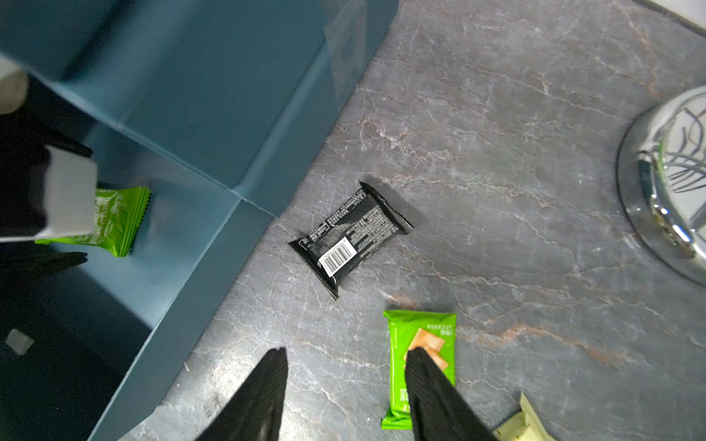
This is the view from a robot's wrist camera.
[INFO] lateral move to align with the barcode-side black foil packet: Left: 0.004 m
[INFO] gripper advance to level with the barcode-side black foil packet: 0.093 m
